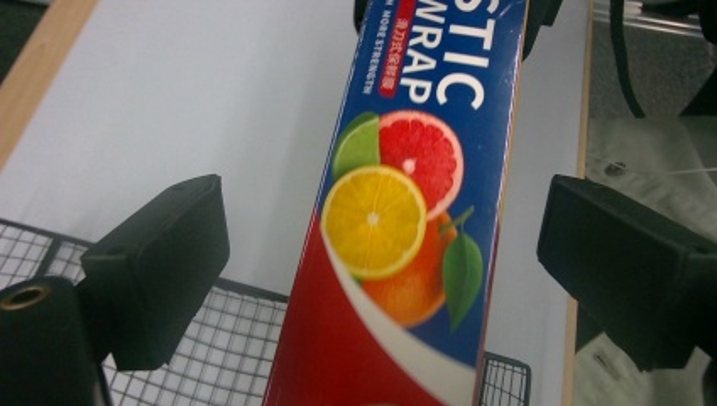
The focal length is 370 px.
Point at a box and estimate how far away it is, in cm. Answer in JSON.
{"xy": [384, 332], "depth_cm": 8.0}
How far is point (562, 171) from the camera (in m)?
0.32
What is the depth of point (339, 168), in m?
0.09
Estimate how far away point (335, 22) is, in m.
0.37
